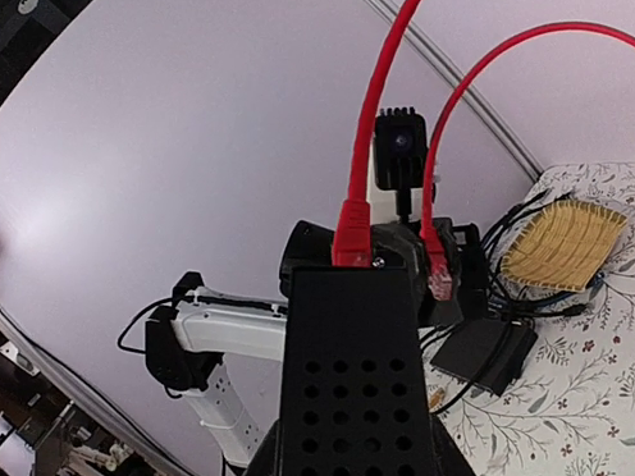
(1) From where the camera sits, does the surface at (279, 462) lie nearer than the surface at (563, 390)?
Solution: yes
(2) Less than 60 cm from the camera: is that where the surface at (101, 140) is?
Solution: no
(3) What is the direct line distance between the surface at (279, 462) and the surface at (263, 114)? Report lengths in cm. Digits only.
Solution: 79.5
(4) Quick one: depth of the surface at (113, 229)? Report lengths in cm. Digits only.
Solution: 79.7
